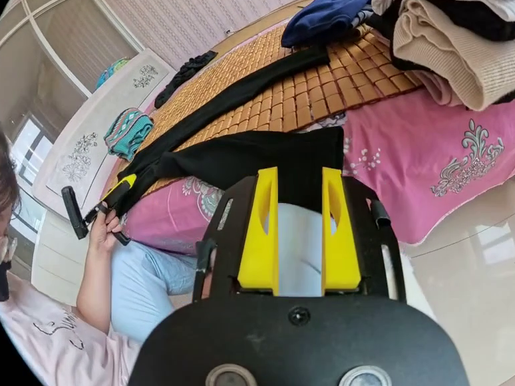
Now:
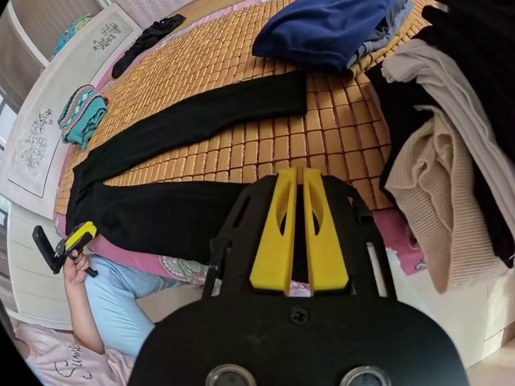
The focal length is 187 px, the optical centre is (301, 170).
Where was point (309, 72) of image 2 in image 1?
[328, 44]
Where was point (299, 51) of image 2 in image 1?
[316, 26]
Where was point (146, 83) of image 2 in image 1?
[191, 97]
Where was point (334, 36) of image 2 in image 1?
[338, 8]
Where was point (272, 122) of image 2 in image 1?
[304, 73]
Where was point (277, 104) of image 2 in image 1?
[306, 61]
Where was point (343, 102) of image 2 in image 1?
[356, 50]
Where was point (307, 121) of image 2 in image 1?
[331, 65]
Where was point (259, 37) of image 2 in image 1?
[285, 33]
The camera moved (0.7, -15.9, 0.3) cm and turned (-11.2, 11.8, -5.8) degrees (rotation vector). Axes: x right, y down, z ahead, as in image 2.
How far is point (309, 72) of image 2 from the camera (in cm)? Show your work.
In image 1: (328, 44)
Lens distortion: too large to triangulate
Estimated depth ≈ 28.9 cm
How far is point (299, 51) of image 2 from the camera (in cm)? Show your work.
In image 1: (316, 26)
Lens distortion: too large to triangulate
Estimated depth ≈ 24.4 cm
